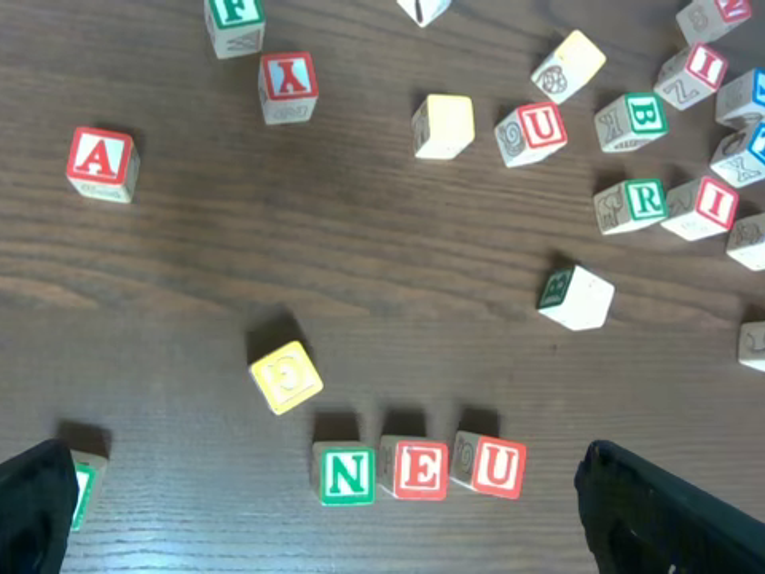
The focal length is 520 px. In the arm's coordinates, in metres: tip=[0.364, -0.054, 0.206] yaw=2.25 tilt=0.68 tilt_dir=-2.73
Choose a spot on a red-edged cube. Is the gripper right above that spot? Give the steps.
Red-edged cube: at (411, 475)
Where the gripper would land: (242, 415)
Offset right in the image ≈ 0.091 m
Offset up in the image ≈ -0.031 m
Image right, in the arm's axes = (cos(yaw), sin(yaw)) = (cos(2.25), sin(2.25)) = (-0.628, 0.778)
Image up, in the arm's axes = (-sin(yaw), cos(yaw)) = (-0.778, -0.628)
Move = offset right · image right + offset up · image up = 0.091 · (-0.628, 0.778) + (-0.031) · (-0.778, -0.628) = (-0.033, 0.090) m
Target = tip + move = (0.364, -0.054) + (-0.033, 0.090) = (0.331, 0.036) m
Distance to move = √((-0.033)² + 0.090²) = 0.096 m
Lined up (within 0.02 m)? 0.096 ≥ 0.02, so no
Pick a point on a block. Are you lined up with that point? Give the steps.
Block: at (579, 294)
Where the gripper would land: (242, 415)
Offset right in the image ≈ 0.202 m
Offset up in the image ≈ 0.075 m
Image right, in the arm's axes = (cos(yaw), sin(yaw)) = (cos(2.25), sin(2.25)) = (-0.628, 0.778)
Image up, in the arm's axes = (-sin(yaw), cos(yaw)) = (-0.778, -0.628)
Move = offset right · image right + offset up · image up = 0.202 · (-0.628, 0.778) + 0.075 · (-0.778, -0.628) = (-0.185, 0.110) m
Target = tip + move = (0.364, -0.054) + (-0.185, 0.110) = (0.179, 0.056) m
Distance to move = √((-0.185)² + 0.110²) = 0.215 m
Lined up (within 0.02 m)? 0.215 ≥ 0.02, so no
